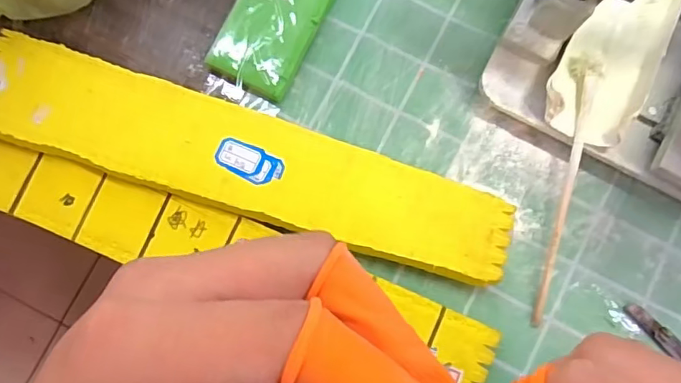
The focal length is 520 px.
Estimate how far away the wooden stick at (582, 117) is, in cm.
31.7
